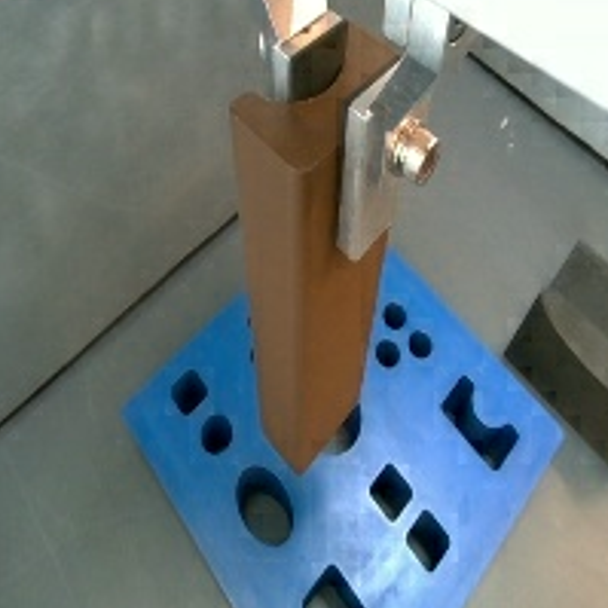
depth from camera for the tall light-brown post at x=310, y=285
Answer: about 15.3 cm
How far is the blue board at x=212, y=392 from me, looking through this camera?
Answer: about 35.0 cm
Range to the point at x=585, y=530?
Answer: about 36.5 cm
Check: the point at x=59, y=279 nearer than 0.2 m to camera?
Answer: no
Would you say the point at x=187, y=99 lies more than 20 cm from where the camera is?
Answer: yes
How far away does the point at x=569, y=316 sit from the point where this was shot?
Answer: about 43.5 cm
